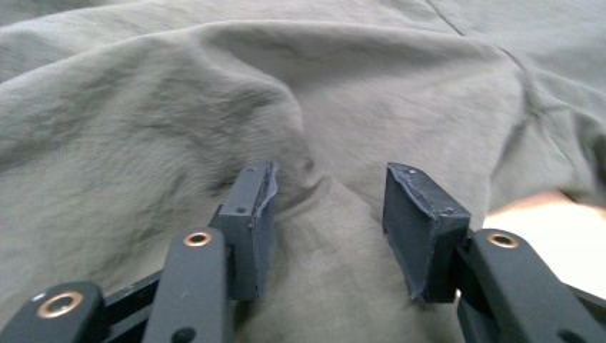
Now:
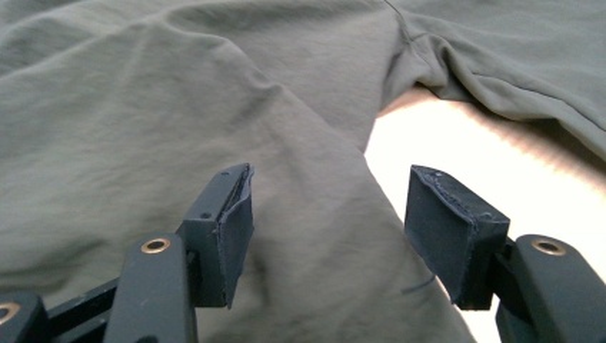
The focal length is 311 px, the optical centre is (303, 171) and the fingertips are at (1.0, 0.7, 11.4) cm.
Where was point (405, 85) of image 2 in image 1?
[534, 190]
